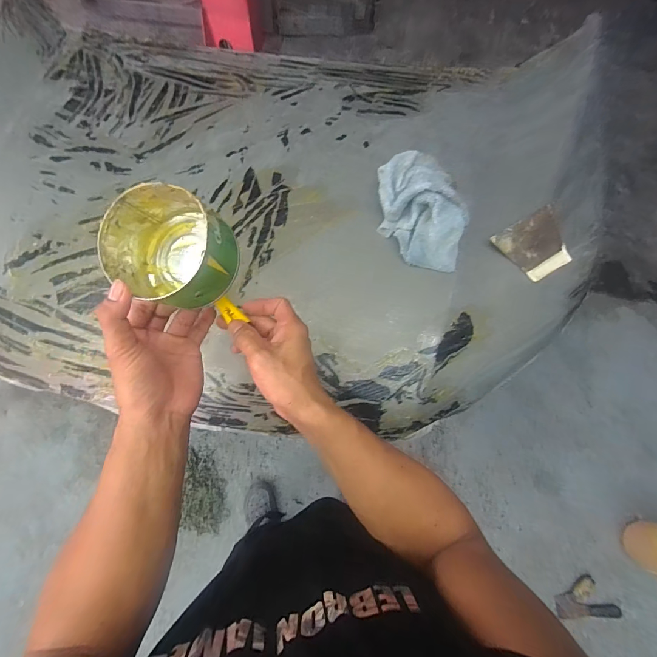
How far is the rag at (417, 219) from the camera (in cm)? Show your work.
Edge pixels: (421, 152), (421, 268)
Actual size ~ 18.3 cm
Size in the image = 268 - 152 = 116 px
Focal length ~ 350 px
Depth = focal length * actual size / size in the image = 350 * 18.3 / 116 = 55.2 cm
